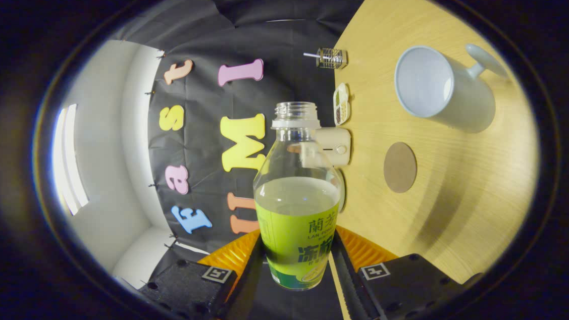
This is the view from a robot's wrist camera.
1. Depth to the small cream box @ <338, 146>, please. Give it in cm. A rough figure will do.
Around 47 centimetres.
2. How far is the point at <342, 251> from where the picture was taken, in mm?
Depth: 89 millimetres.
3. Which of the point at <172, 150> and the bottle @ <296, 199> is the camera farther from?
That's the point at <172, 150>.
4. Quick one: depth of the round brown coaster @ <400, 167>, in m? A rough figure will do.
Its depth is about 0.23 metres.
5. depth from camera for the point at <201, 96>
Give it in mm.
Somewhere near 786 millimetres.
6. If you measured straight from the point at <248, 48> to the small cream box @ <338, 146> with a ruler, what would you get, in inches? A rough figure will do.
Close to 33 inches.
